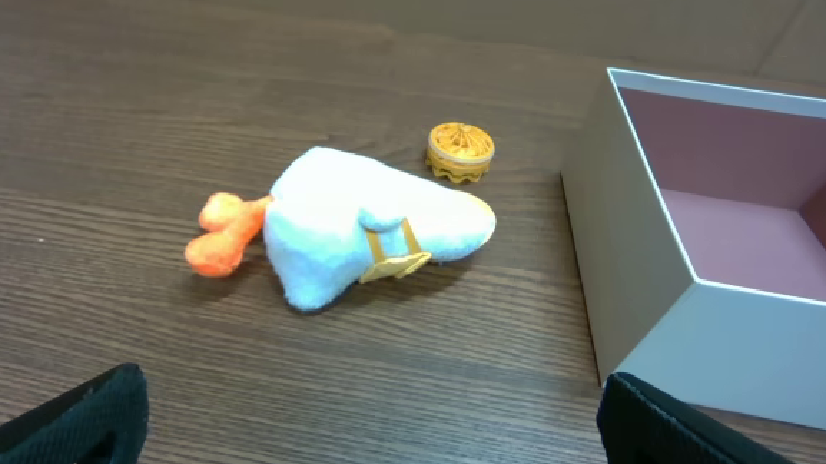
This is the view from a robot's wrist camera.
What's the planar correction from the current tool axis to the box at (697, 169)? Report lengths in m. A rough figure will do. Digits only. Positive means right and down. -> [0.25, 0.05]
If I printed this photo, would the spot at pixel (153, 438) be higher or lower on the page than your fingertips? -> lower
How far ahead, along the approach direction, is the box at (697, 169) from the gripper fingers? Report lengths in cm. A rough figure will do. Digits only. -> 27
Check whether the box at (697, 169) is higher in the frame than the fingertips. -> yes
